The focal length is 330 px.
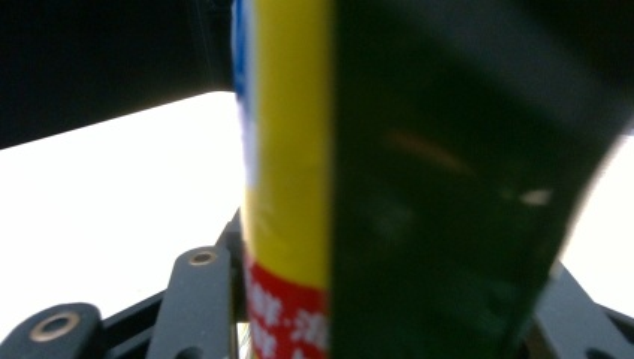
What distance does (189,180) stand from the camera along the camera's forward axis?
0.304 m

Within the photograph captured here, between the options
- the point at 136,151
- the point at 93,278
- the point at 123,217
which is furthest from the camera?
the point at 136,151

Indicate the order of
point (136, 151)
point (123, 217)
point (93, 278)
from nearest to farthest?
point (93, 278) → point (123, 217) → point (136, 151)

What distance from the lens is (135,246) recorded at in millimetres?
221

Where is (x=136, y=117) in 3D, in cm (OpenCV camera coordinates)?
(-27.6, -9.5, 49.7)

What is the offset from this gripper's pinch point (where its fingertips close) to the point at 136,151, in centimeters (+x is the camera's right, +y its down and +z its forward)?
(-21.6, -3.8, 26.1)

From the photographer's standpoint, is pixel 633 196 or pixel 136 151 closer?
pixel 633 196

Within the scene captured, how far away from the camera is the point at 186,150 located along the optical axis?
0.369 metres

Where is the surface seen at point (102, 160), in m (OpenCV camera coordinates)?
(-0.235, -0.020, 0.355)

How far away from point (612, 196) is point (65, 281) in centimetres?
38.9

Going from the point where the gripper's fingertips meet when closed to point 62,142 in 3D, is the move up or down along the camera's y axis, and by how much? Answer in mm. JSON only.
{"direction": "up", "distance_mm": 53}

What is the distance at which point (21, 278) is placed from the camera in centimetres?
19.9

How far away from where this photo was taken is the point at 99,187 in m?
0.299

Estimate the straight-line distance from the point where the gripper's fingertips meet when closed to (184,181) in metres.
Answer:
0.229

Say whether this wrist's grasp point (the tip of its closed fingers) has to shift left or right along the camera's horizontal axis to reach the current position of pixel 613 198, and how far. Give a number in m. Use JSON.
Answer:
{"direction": "right", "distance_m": 0.221}

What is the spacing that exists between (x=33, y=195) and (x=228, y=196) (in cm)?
18.3

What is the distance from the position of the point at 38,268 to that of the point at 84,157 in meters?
0.196

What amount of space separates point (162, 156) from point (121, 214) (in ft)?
0.378

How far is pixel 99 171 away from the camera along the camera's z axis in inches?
13.07

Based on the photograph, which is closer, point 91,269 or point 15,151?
point 91,269

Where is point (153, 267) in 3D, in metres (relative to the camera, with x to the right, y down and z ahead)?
(-0.102, 0.055, 0.203)

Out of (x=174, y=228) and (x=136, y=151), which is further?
(x=136, y=151)

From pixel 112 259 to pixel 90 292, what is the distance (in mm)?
27

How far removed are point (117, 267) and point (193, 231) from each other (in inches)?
2.01

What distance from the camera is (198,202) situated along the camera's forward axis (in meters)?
0.268

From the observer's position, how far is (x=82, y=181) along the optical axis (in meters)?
0.311

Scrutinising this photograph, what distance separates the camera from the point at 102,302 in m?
0.179
